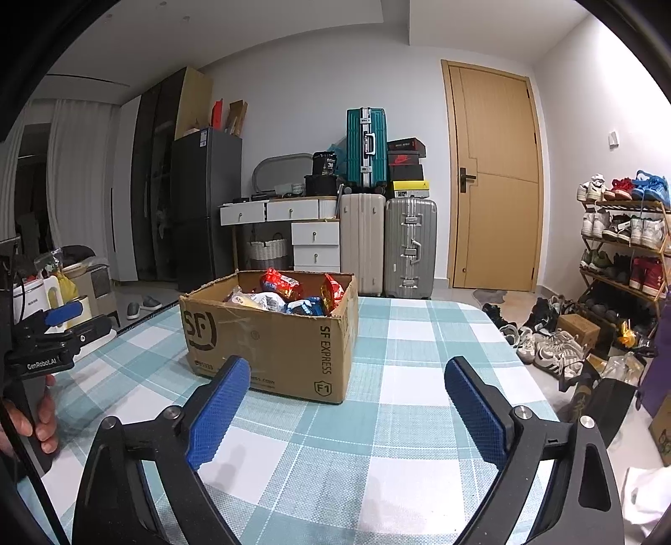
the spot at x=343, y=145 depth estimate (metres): 1.96
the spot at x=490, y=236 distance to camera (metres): 1.99
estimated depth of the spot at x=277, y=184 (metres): 2.06
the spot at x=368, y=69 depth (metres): 1.69
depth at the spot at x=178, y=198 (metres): 1.81
